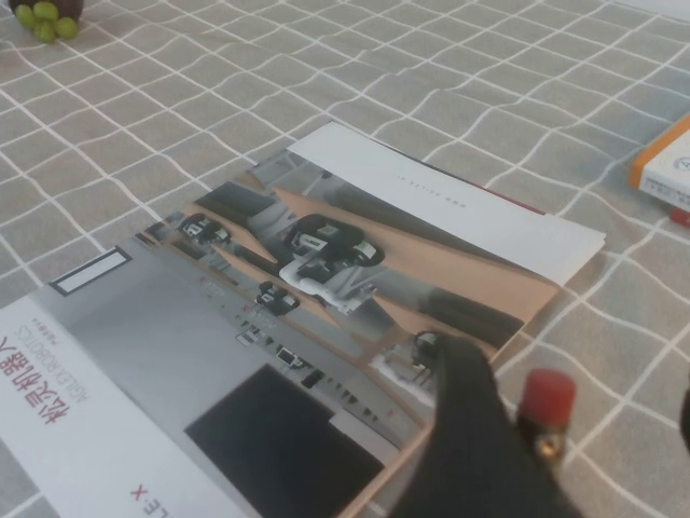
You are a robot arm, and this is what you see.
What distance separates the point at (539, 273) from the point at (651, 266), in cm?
Approximately 6 cm.
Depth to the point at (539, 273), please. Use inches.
Approximately 14 in.
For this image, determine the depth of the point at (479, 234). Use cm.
Approximately 38 cm.
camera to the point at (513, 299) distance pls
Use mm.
Approximately 337 mm.
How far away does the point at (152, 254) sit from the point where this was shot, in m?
Approximately 0.38 m.
